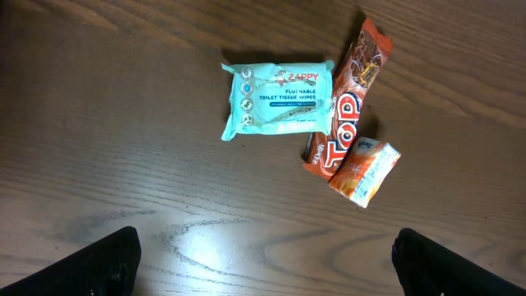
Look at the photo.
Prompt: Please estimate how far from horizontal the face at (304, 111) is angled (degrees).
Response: 3

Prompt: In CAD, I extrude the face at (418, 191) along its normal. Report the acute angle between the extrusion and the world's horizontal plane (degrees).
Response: 90

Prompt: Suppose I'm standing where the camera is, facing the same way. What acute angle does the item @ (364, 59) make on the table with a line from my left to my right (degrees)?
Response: 67

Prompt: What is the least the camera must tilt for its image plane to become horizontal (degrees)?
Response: 15

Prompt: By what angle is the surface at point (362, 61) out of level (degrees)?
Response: 13

